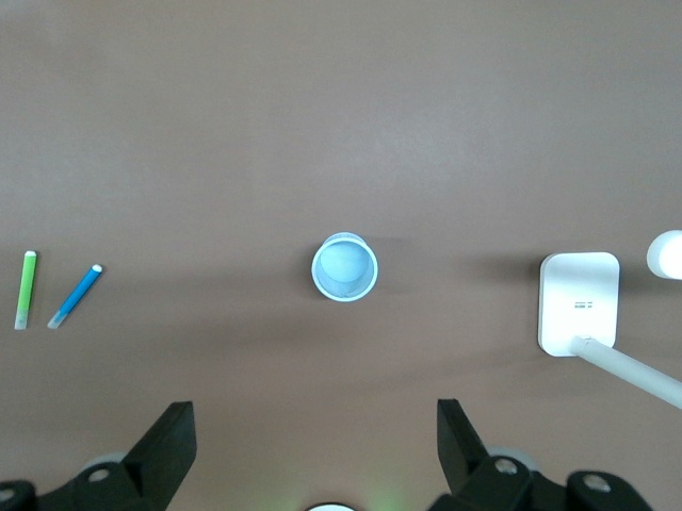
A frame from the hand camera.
A string stretched from the blue marker at (75,296) to the blue cup at (344,267) would measure 17.3 in.
The picture puts the blue marker at (75,296) at a depth of 26.0 in.
Seen from the camera, the blue cup at (344,267) lies at a depth of 25.9 in.
